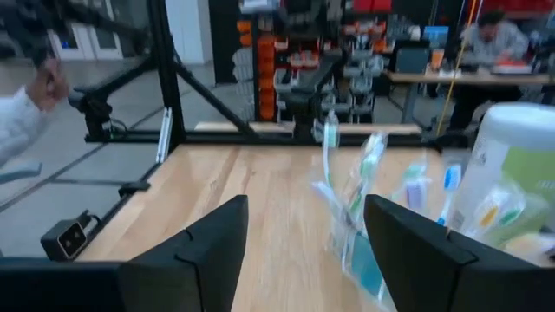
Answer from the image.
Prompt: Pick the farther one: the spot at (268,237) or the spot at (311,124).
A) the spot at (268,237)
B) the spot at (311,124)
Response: B

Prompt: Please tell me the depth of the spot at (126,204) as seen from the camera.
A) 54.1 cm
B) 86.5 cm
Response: A

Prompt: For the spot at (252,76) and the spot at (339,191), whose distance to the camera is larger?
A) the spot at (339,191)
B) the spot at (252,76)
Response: B

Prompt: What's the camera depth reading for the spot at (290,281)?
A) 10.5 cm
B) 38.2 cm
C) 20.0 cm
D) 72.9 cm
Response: B

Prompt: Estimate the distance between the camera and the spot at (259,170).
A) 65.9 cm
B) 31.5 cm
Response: A

